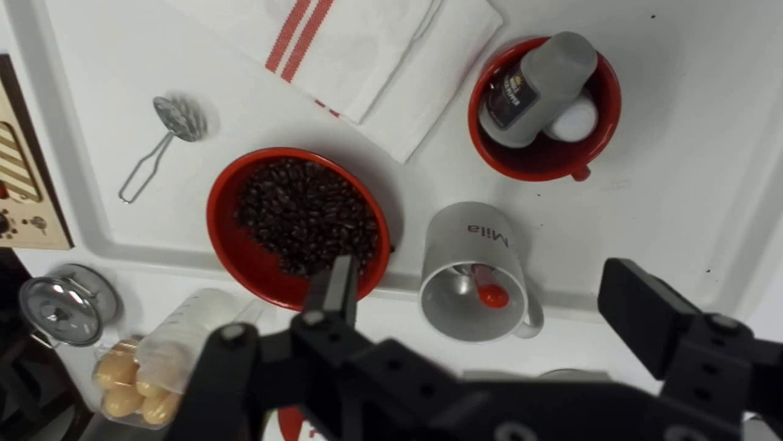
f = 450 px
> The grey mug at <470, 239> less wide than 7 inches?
yes
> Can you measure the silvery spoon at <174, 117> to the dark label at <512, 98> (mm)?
About 302 millimeters, straight-line.
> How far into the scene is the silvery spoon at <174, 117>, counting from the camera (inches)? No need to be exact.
It's roughly 16 inches from the lens.
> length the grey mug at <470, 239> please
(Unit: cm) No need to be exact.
close to 12 centimeters
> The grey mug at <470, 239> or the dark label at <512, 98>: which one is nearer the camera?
The dark label is closest.
